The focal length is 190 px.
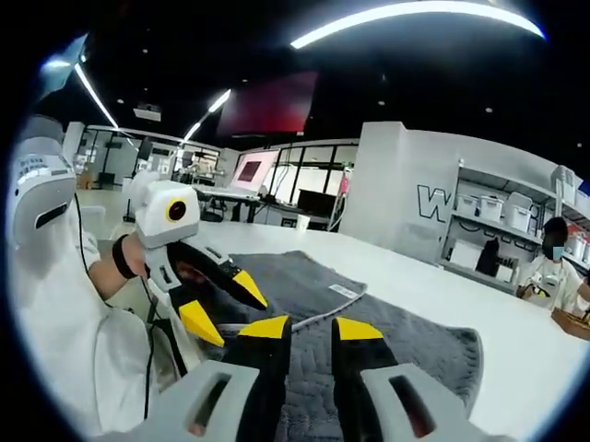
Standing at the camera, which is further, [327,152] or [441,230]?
[327,152]

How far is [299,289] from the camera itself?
1.055ft

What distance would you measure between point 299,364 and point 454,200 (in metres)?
2.243

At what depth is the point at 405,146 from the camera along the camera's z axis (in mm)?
2604

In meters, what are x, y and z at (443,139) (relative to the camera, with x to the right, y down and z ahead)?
(2.087, -1.394, 2.190)

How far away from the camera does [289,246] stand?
652mm

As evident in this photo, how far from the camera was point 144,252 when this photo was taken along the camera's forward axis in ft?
0.506

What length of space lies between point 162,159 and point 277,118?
6.602 metres

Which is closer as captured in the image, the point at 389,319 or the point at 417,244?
the point at 389,319

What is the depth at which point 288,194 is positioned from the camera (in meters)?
5.127

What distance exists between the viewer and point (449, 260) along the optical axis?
1861 millimetres

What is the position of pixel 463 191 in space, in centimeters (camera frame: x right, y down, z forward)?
(212.8, -52.8, 199.0)

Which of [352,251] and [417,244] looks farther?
[417,244]

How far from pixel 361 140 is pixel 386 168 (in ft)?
2.273

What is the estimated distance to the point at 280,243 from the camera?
2.183 ft

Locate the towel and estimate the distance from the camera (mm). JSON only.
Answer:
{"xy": [406, 336], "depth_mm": 229}

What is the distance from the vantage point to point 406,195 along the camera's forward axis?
264.0cm

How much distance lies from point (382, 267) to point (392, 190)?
2.339 meters
